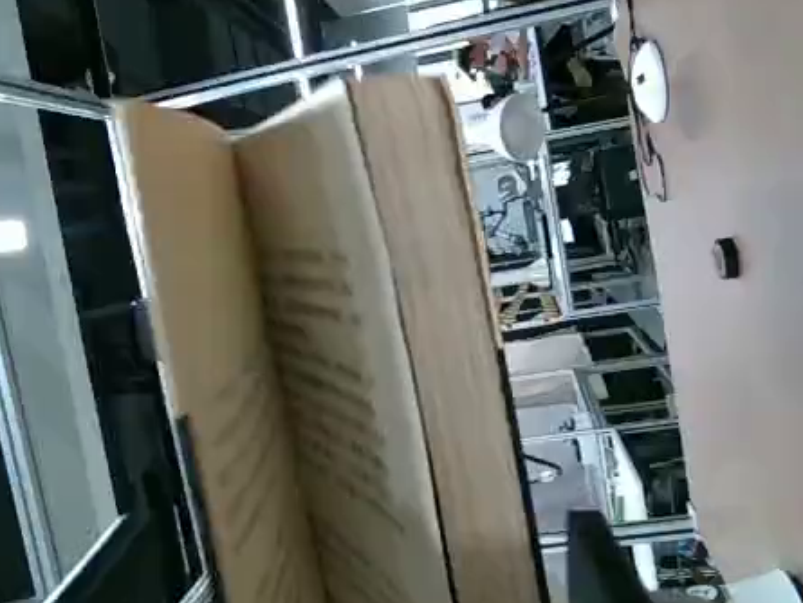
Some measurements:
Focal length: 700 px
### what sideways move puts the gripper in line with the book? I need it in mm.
11 millimetres to the left

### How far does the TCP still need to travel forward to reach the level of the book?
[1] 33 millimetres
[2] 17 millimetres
2

